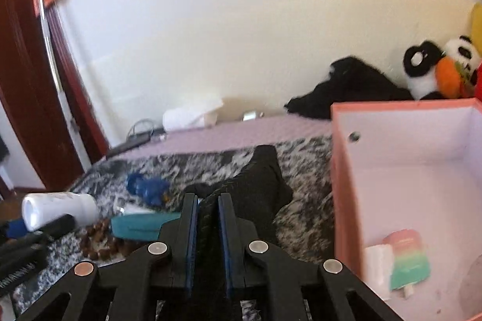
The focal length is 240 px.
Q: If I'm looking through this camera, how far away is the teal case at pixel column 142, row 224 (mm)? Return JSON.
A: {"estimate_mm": 336}
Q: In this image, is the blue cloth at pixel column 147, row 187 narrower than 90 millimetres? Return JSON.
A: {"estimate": true}
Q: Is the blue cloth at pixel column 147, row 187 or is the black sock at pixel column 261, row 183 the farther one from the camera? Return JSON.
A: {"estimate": "blue cloth"}
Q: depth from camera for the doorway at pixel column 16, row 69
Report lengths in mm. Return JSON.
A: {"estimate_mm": 1316}
